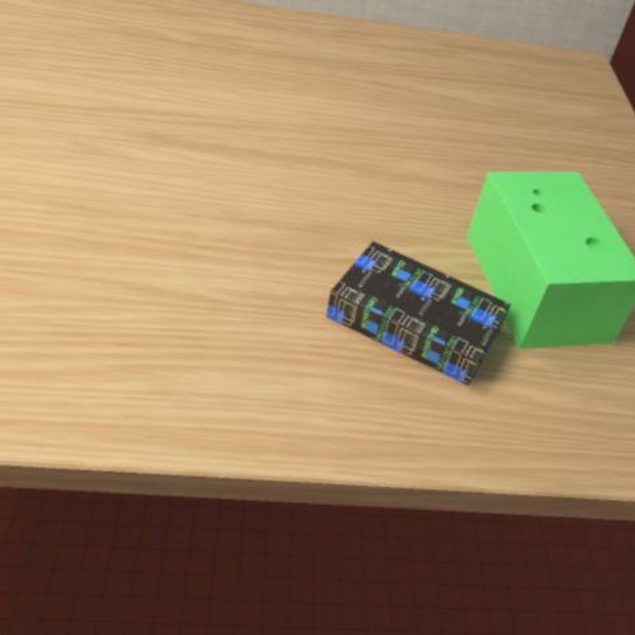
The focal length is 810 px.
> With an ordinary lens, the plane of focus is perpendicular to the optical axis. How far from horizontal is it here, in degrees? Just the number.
45
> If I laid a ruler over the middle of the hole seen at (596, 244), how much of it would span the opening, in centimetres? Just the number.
2
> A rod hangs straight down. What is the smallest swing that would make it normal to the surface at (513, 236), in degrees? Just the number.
89
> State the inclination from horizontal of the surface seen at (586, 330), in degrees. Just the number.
90
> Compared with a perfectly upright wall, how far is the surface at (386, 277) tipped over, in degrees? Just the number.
90
